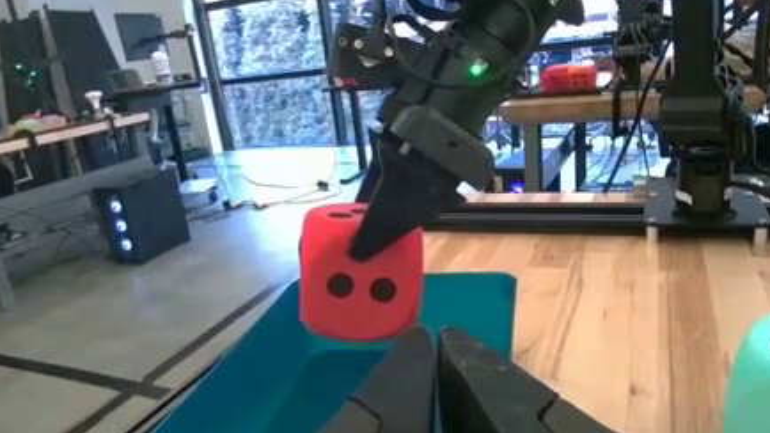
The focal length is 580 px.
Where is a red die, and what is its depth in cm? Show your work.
Location: (361, 297)
Edge pixels: (302, 273), (421, 273)
Apparent span = 421 - 302 = 119 px
Actual span ≈ 7.5 cm
Distance = focal length * actual span / apparent span = 580 * 7.5 / 119 = 36.6 cm
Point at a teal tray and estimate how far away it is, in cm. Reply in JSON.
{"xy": [274, 391], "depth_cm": 43.3}
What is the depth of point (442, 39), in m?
0.347
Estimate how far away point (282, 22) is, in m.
4.998
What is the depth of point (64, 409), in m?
2.059
